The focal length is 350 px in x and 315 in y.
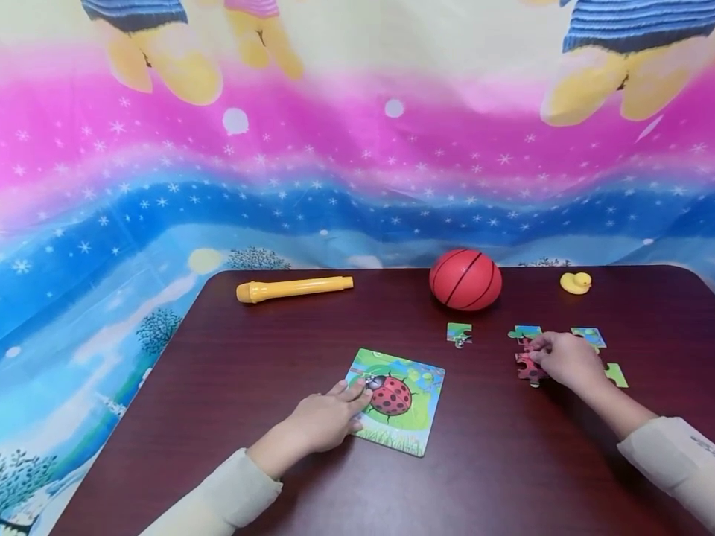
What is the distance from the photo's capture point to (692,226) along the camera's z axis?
1.984 feet

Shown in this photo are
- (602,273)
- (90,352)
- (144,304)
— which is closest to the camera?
(90,352)

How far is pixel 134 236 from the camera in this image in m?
0.601

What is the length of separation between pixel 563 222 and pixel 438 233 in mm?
231

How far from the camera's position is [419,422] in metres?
0.500

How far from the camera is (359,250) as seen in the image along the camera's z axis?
0.743 meters

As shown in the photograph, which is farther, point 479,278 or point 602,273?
point 602,273

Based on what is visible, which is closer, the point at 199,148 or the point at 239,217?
the point at 199,148

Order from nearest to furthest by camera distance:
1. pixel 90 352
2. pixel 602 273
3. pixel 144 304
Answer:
pixel 90 352 < pixel 144 304 < pixel 602 273

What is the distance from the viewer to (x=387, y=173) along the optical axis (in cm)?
54.9

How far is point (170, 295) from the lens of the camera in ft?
2.277

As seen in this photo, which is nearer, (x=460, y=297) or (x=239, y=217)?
(x=460, y=297)

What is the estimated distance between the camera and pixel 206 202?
0.660 metres

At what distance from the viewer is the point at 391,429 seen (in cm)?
49.5

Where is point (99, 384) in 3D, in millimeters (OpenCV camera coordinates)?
(-395, 199, 543)

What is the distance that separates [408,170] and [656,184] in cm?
42.4

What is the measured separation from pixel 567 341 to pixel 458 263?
8.21 inches

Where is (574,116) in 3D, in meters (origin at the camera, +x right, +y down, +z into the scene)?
(0.274, -0.213, 0.438)

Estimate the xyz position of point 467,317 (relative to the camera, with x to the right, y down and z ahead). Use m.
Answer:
(0.204, 0.102, 0.645)

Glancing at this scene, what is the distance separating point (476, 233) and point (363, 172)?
256mm

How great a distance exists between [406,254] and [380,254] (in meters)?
0.054

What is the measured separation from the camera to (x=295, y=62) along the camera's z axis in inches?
17.64

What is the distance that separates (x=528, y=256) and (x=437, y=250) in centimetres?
19.6
